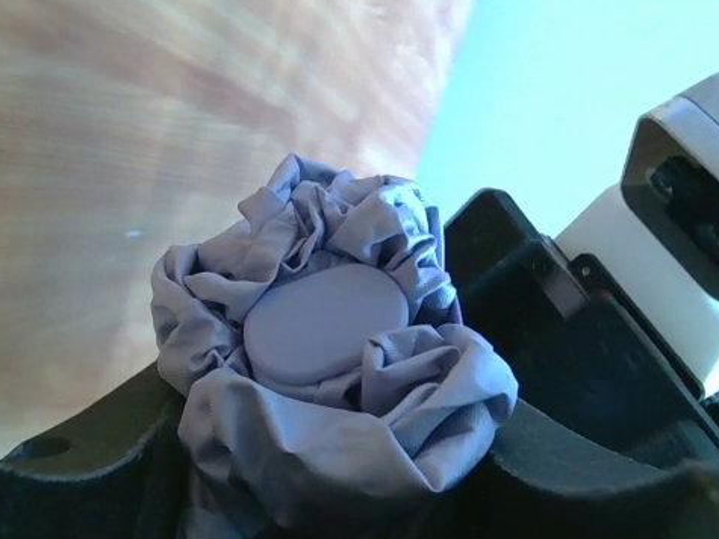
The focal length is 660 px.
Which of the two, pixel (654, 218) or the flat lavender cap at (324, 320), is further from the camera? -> Pixel (654, 218).
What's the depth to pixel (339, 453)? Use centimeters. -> ~7.9 cm.
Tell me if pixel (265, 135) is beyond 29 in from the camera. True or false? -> False.
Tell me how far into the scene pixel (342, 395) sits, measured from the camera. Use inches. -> ~3.6 in.
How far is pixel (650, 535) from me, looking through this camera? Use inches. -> ~1.7 in.
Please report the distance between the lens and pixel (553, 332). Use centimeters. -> ~18.3 cm.
